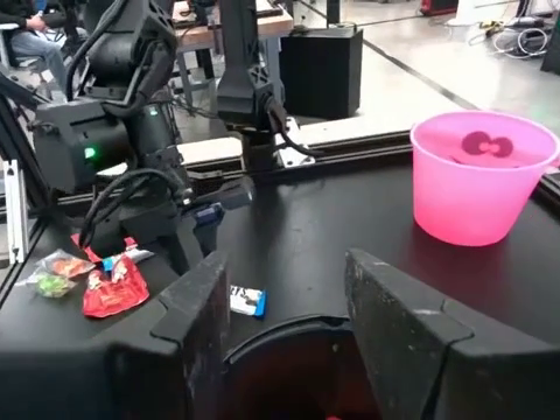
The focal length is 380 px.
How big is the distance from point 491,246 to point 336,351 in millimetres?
310

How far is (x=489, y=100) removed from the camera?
2713mm

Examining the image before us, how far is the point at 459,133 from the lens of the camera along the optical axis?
0.512m

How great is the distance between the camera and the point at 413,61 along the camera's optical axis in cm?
352.8

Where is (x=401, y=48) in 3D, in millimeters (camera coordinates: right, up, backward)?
(1206, 1612, -3860)

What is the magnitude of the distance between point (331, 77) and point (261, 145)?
7.250 feet

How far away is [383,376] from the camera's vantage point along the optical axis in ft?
0.285

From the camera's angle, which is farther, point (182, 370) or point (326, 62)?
point (326, 62)

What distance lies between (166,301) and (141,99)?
11.81 inches

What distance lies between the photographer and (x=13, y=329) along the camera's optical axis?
0.408 meters

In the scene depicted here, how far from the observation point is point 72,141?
0.296 metres

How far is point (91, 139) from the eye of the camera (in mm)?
309

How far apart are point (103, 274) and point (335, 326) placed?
1.101 feet

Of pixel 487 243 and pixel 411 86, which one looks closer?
pixel 487 243

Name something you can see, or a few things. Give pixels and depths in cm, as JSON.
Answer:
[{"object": "pink basket", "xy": [483, 175], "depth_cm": 39.8}]

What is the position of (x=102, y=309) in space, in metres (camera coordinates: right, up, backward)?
(-0.203, -0.114, -0.417)

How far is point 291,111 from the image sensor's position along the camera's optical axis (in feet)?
9.560

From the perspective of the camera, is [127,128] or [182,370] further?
[127,128]
